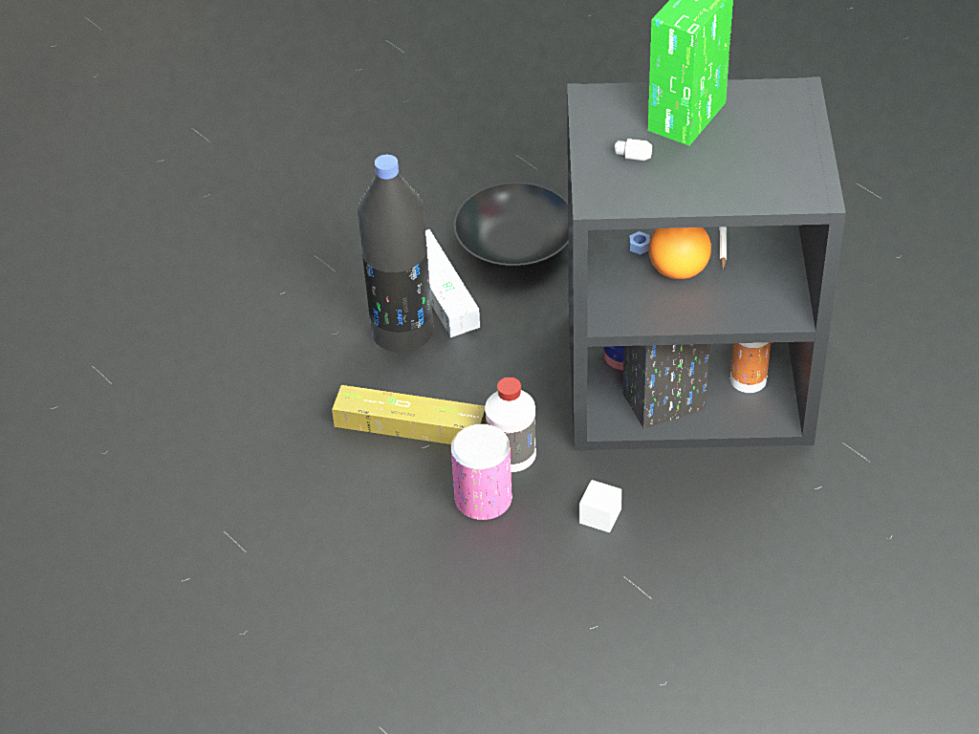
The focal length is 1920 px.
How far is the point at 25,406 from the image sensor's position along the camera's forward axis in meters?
2.634

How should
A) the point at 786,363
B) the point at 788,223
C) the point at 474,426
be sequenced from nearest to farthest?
the point at 788,223, the point at 474,426, the point at 786,363

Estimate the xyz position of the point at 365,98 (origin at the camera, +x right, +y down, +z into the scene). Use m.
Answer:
(-0.197, -0.428, 3.064)

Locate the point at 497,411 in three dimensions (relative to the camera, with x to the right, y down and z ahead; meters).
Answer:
(0.010, 0.057, 2.459)

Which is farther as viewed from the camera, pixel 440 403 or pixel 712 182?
pixel 440 403

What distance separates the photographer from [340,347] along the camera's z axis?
8.826ft

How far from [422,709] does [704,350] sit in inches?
23.26

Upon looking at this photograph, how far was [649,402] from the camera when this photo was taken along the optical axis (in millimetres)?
2510

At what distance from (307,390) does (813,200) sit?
2.531 feet

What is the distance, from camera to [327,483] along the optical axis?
99.30 inches

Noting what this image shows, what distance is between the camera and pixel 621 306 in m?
2.423

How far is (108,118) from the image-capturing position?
3051 millimetres

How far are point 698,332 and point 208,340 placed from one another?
729 millimetres

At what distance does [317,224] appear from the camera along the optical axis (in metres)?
2.866

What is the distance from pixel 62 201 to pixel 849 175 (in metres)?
1.193

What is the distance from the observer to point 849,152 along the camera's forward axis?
2.935 meters

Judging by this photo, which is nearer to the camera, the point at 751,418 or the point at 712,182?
the point at 712,182
